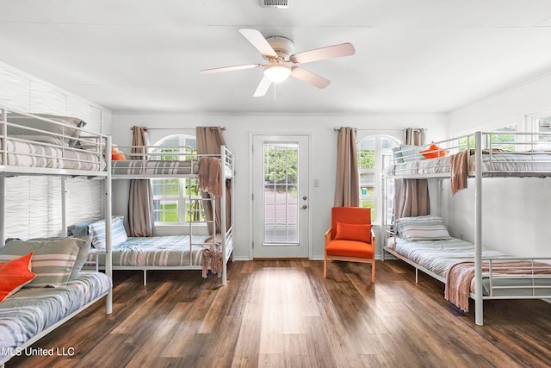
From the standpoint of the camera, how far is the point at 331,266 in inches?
178

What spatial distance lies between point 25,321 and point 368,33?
3.18m

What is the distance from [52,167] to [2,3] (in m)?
1.12

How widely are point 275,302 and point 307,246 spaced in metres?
1.86

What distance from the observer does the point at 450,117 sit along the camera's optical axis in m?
4.86

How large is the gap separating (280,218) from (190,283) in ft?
5.92

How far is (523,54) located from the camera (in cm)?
270

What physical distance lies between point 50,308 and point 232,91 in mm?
2934

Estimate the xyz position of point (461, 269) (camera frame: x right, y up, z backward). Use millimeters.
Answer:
(1893, -866, -2934)

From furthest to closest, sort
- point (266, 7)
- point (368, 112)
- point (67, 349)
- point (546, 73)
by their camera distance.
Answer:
point (368, 112), point (546, 73), point (67, 349), point (266, 7)

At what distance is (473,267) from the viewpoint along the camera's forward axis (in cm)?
291

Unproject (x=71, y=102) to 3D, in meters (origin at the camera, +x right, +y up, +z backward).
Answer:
(-2.72, 1.09, -3.84)

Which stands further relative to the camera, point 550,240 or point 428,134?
point 428,134

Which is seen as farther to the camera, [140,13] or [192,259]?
[192,259]

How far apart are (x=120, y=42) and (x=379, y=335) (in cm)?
336

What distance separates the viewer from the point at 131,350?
228 cm

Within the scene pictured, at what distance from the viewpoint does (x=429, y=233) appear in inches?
172

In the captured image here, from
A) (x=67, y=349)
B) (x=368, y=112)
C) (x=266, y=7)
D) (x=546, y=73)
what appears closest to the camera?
(x=266, y=7)

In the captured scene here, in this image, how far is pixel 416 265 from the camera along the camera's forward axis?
369 centimetres

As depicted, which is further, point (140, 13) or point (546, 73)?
point (546, 73)

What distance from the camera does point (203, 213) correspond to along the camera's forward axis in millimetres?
4754

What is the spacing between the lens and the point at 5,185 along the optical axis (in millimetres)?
2906

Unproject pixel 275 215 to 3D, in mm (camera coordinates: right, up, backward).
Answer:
(-7, -544, -4934)
